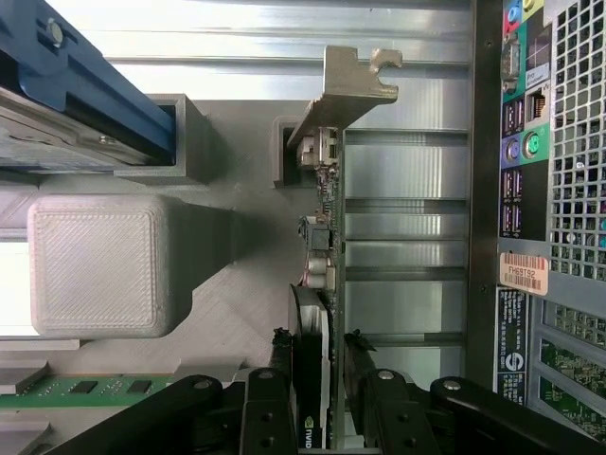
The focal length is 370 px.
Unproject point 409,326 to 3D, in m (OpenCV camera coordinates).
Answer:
(0.064, 0.056, 0.221)

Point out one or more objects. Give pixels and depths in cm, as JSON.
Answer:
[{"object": "pale bracket", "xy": [347, 87], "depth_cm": 9.1}, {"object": "gpu", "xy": [325, 247], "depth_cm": 14.1}]

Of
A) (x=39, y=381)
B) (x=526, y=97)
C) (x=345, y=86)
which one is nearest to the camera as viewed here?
(x=345, y=86)

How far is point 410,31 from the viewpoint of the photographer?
21.5 cm

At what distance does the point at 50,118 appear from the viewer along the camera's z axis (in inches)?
3.82

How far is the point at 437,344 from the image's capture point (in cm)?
22.2

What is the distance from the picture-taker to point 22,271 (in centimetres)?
19.2

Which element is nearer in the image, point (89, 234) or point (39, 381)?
point (89, 234)

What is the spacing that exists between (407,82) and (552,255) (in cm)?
12.1

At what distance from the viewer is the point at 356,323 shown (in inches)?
8.69

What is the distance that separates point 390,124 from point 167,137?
0.12m

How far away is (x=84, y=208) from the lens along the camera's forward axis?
0.07 meters

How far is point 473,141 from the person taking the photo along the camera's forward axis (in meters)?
0.20

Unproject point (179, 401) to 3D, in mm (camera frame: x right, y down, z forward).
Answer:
(-30, 41, 89)

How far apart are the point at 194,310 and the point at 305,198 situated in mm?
90

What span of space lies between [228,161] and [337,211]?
9.7 centimetres

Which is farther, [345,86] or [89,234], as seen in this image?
[345,86]

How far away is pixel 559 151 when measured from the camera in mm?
160
